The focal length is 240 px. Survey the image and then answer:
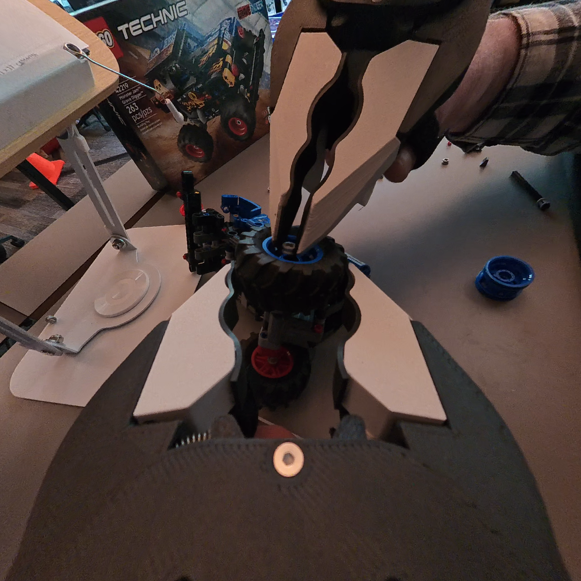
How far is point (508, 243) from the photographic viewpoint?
8.74 inches

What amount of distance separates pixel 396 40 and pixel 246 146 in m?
0.366

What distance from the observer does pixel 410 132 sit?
10.2cm

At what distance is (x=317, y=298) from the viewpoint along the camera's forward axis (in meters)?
0.110

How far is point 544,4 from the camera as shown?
152 millimetres

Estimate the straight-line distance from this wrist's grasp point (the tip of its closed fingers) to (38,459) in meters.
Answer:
0.254

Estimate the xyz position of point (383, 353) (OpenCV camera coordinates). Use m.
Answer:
(0.029, 0.020, 0.077)

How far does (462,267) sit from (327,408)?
0.171m

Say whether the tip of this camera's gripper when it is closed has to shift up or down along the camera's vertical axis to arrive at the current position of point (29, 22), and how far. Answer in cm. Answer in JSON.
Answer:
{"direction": "up", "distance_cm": 18.0}

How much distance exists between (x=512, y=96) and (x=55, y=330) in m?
0.448

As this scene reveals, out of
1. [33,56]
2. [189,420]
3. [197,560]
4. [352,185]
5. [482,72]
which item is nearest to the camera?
[197,560]

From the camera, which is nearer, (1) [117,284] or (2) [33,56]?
(2) [33,56]

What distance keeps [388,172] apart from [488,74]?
0.099 metres

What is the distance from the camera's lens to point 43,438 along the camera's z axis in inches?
8.01

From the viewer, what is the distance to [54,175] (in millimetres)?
2311

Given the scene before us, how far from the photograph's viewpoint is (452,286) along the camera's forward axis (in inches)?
8.26

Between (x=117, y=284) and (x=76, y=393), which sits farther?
(x=117, y=284)

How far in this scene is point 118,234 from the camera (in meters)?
0.296

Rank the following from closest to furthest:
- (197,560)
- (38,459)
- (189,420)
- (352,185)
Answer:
(197,560) → (189,420) → (352,185) → (38,459)

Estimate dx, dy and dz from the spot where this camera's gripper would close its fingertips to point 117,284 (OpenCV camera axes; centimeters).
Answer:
(-19.5, 0.8, 12.3)

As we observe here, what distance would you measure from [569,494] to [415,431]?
0.520 feet

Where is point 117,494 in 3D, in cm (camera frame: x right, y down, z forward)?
(-3.2, 3.7, 4.5)

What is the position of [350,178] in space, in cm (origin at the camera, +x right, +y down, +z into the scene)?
(2.6, -4.9, 10.6)

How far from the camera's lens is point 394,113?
0.338 ft

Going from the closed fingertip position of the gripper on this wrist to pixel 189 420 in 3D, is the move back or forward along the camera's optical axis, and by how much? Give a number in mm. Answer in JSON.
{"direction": "back", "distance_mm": 90}

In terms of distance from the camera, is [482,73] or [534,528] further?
[482,73]

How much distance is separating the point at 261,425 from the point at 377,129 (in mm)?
191
